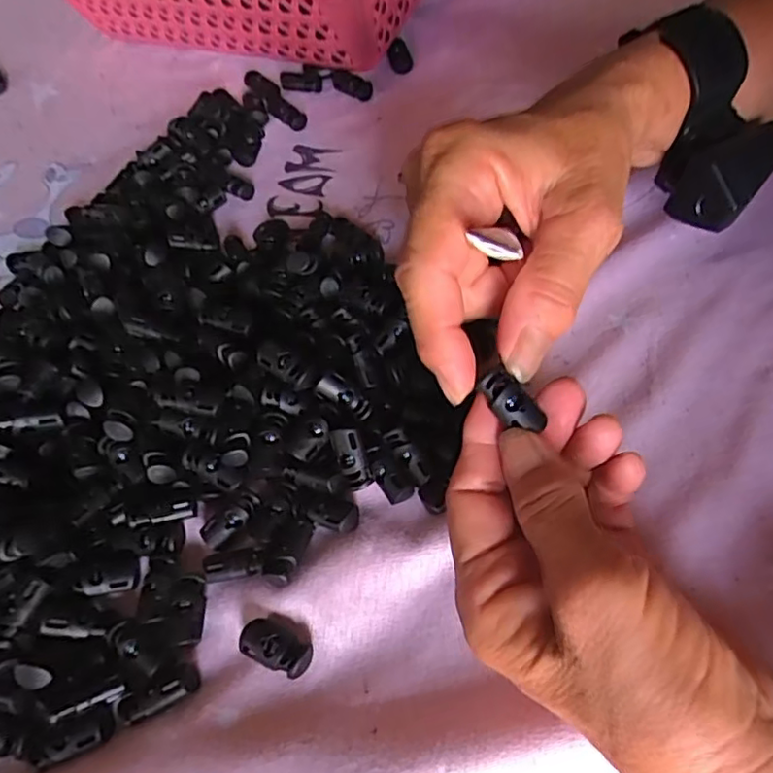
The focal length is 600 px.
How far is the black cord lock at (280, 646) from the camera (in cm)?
23.1
